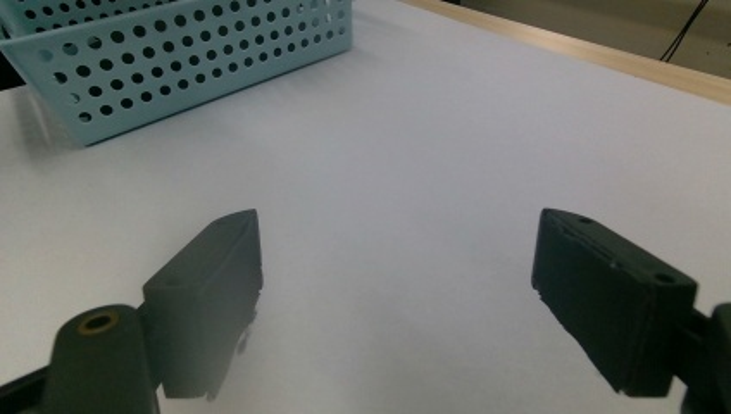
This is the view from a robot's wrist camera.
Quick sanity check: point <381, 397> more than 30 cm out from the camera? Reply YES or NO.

NO.

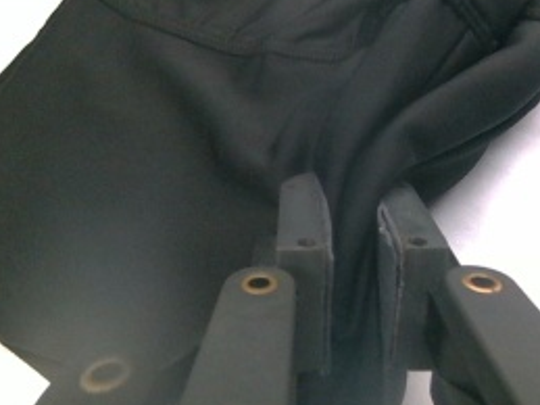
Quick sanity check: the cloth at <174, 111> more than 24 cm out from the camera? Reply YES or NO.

NO.

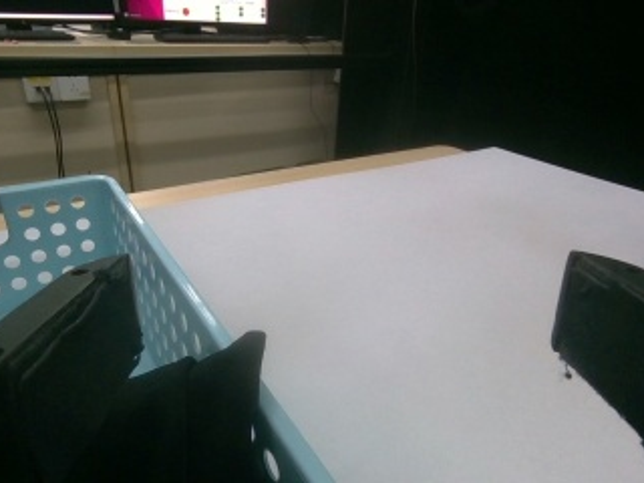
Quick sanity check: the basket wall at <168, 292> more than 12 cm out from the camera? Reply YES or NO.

YES.

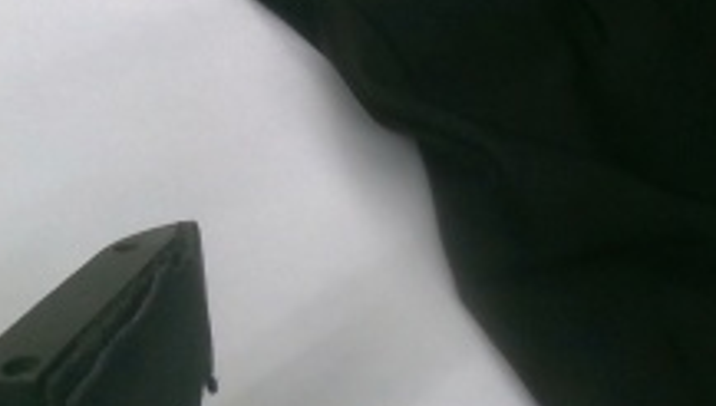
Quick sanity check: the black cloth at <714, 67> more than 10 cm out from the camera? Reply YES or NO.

YES.

